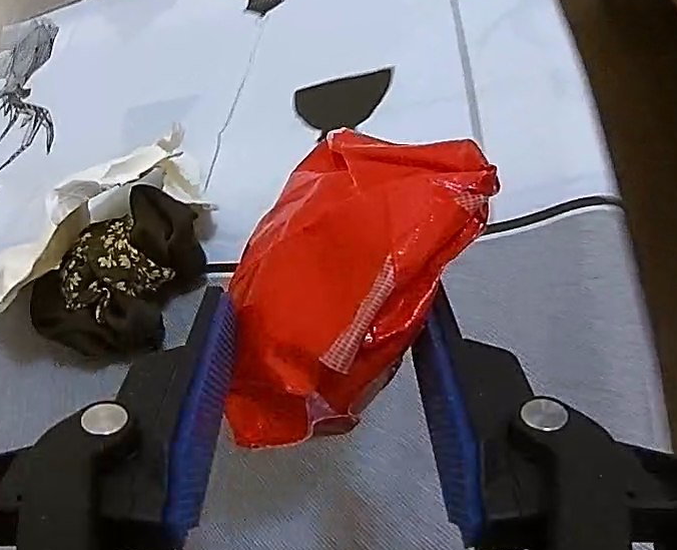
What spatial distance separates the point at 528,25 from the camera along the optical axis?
0.31 m

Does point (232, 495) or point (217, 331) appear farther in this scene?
point (232, 495)

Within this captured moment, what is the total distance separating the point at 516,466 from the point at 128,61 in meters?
0.42

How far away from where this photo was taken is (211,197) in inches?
11.51

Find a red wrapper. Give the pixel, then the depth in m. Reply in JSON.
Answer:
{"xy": [357, 268], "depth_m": 0.113}

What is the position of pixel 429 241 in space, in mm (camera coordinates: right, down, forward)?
(17, -6, 113)

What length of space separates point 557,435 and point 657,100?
86.2 centimetres

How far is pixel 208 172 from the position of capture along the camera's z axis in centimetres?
30.6

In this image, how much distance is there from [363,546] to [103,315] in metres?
0.13

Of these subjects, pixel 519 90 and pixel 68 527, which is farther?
pixel 519 90

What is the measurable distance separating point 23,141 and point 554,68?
0.34 m

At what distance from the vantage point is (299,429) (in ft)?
0.40

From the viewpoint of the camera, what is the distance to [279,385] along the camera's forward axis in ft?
0.38

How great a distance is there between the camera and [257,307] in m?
0.12

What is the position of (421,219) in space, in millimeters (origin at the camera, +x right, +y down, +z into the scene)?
(15, -10, 114)

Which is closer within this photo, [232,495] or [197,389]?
[197,389]

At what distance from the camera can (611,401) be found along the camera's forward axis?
0.18 metres

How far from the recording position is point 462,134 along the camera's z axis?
0.27 metres
